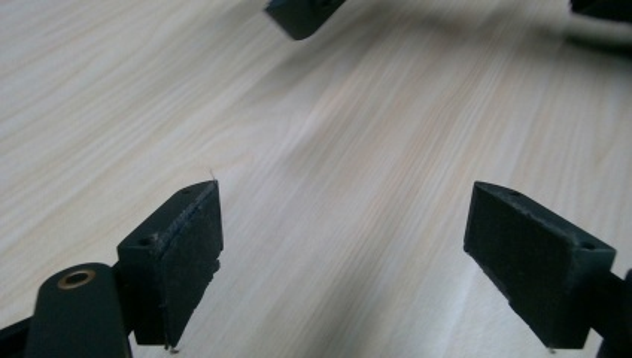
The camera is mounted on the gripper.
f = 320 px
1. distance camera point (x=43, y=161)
Around 17.4 cm.
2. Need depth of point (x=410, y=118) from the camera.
It's 19.8 cm away.
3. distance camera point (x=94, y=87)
That's 20.5 cm.
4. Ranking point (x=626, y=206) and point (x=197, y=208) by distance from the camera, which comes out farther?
Point (x=626, y=206) is the farther one.
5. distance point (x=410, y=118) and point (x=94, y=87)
Close to 20.1 cm.
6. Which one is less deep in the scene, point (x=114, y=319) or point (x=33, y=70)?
Point (x=114, y=319), it seems.
